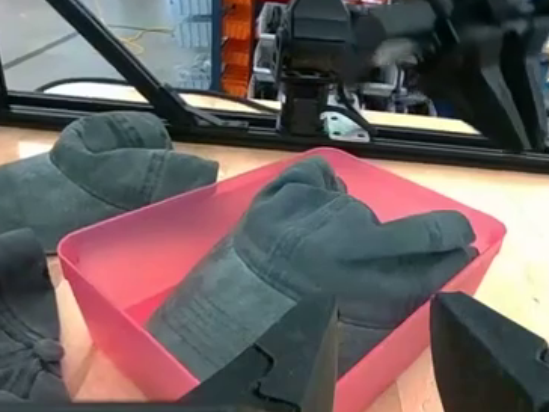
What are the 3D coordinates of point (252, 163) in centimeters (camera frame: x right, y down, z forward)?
(-2.3, -4.7, 56.4)

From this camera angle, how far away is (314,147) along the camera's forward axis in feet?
1.95

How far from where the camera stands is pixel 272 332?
8.0 centimetres

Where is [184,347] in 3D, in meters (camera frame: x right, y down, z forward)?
(-0.047, 0.075, 0.266)

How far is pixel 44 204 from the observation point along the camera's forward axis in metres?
0.41

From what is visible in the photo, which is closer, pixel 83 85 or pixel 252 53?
pixel 83 85

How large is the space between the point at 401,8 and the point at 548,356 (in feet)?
0.72

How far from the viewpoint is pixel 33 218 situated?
398 millimetres

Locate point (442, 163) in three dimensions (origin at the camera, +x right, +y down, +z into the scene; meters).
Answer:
(0.212, -0.053, 0.599)

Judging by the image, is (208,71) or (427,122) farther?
(208,71)

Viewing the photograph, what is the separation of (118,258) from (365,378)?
0.571 ft

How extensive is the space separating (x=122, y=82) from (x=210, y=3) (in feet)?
7.10

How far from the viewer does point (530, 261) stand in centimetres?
42.3

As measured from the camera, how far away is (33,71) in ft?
10.36

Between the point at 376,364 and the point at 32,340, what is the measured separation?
20.3 centimetres

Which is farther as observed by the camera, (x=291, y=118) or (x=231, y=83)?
(x=231, y=83)

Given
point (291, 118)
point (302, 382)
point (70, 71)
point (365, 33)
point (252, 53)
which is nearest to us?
point (302, 382)

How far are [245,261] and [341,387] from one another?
4.06 inches

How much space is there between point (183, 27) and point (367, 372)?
9.614 feet

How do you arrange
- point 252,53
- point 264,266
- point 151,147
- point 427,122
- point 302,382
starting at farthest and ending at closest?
1. point 252,53
2. point 427,122
3. point 151,147
4. point 264,266
5. point 302,382

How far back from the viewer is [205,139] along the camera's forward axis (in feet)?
1.96

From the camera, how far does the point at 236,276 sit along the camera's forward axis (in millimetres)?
293

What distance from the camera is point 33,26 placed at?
385.9cm
